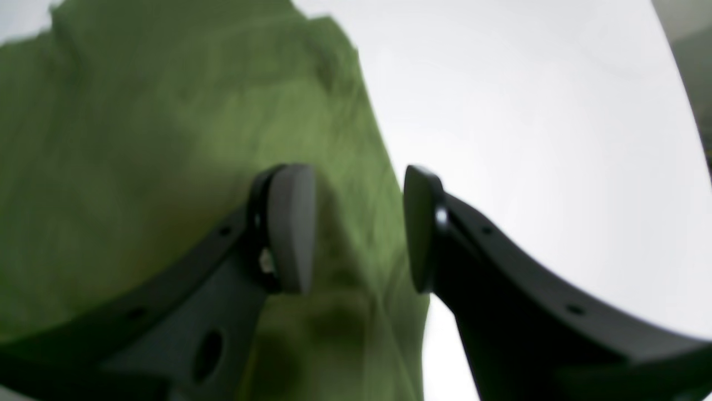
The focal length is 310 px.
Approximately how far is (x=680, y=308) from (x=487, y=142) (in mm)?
167

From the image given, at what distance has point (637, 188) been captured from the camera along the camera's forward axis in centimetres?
22.3

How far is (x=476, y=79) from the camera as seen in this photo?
24.6cm

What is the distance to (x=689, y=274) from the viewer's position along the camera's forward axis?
206mm

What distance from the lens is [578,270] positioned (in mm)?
202

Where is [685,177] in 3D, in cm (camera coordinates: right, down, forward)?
(25.1, -1.8, 22.9)

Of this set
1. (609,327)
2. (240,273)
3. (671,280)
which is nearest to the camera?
(609,327)

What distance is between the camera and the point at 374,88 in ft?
0.784

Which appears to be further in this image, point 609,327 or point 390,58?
point 390,58

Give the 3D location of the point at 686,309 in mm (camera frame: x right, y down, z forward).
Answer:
(219, 72, 198)

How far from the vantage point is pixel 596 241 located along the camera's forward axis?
0.209m

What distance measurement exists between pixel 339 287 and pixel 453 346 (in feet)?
0.261

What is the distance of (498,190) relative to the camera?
0.712ft

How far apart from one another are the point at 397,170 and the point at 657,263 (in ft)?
0.622

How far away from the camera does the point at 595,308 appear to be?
5.4 centimetres

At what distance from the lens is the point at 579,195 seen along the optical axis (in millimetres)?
219

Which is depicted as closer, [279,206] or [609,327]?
[609,327]

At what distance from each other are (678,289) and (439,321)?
0.167 meters

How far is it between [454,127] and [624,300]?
0.162 meters

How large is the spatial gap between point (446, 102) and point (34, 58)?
0.313m

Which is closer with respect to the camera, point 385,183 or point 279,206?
point 279,206

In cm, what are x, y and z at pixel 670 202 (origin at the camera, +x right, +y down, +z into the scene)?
(23.1, 0.1, 22.1)

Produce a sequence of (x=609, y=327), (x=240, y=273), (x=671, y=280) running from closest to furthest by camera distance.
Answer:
(x=609, y=327)
(x=240, y=273)
(x=671, y=280)
